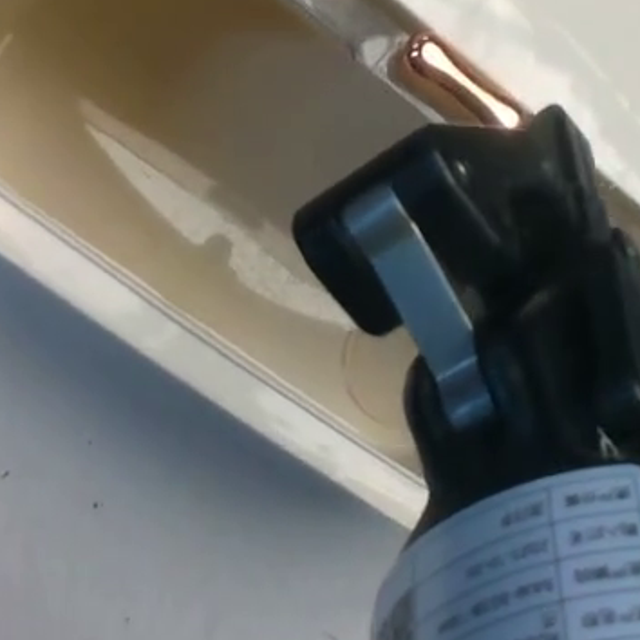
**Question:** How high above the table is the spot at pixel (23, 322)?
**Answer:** 0.0 cm.

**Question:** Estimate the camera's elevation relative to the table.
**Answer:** 56.0 cm.

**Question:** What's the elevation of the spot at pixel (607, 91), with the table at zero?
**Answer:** 25.4 cm.

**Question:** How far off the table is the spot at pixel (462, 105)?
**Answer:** 25.3 cm.

